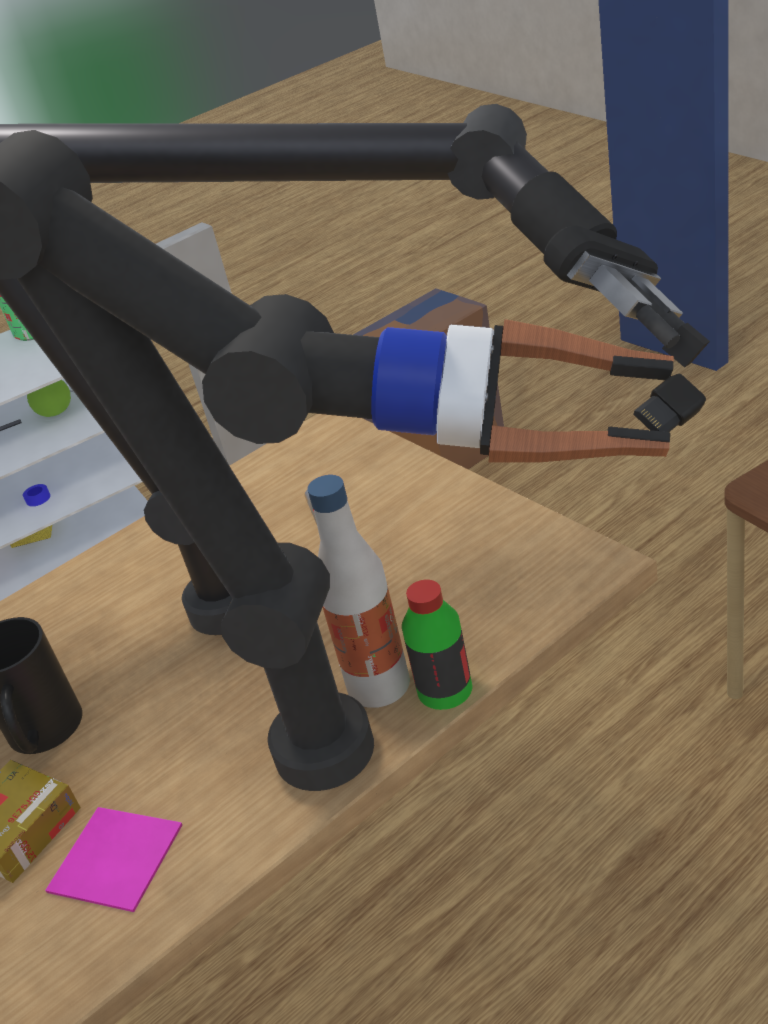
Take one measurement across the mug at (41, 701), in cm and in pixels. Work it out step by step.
Actual size ≈ 12.3 cm
Opposite edges: (41, 627), (41, 752)
Size in the image = 752 - 627 = 125 px
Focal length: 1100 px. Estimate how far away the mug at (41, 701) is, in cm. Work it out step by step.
Distance = focal length * actual size / size in the image = 1100 * 12.3 / 125 = 108.2 cm
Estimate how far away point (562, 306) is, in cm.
332.7
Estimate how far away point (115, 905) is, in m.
0.884
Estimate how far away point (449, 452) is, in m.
2.664
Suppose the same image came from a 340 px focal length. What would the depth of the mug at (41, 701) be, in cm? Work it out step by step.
Distance = focal length * actual size / size in the image = 340 * 12.3 / 125 = 33.5 cm
